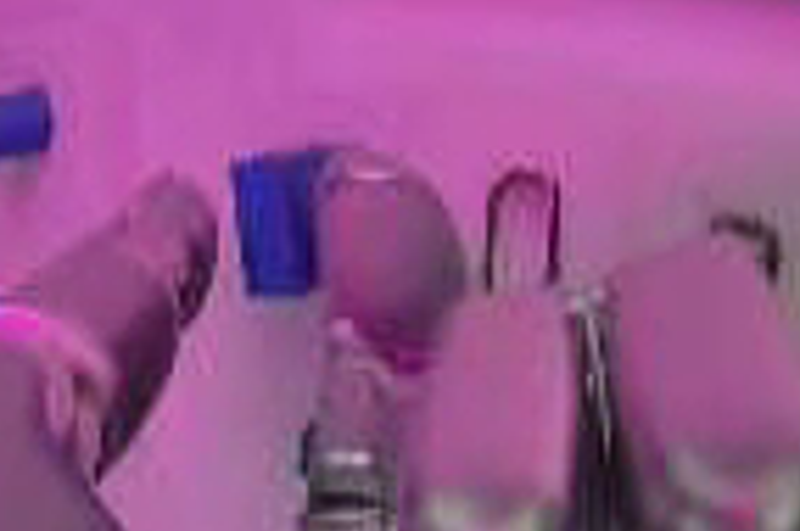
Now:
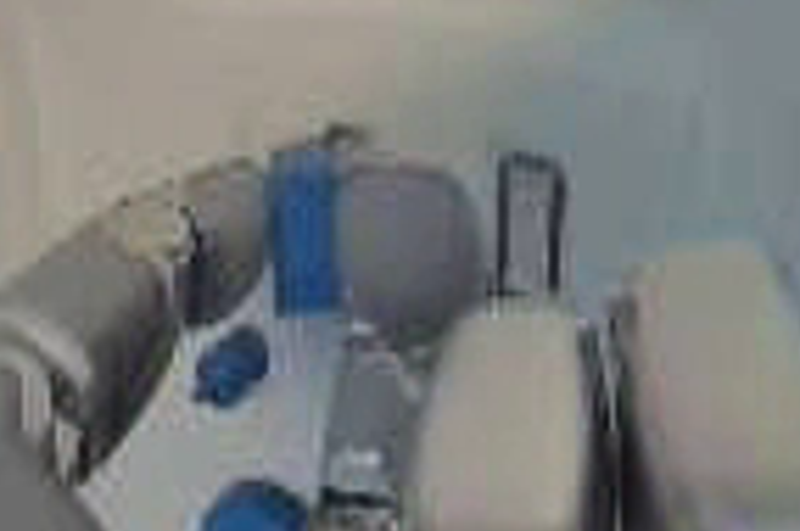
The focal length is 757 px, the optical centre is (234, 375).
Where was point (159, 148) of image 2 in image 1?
hidden
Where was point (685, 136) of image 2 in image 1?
out of view
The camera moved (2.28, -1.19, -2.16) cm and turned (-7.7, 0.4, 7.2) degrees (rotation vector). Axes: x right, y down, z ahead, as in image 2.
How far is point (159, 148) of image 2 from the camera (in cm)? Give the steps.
In image 1: hidden, so can't triangulate
Depth: about 17.8 cm
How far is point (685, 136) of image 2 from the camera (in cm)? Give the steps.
In image 1: out of view, so can't triangulate
Depth: about 10.1 cm
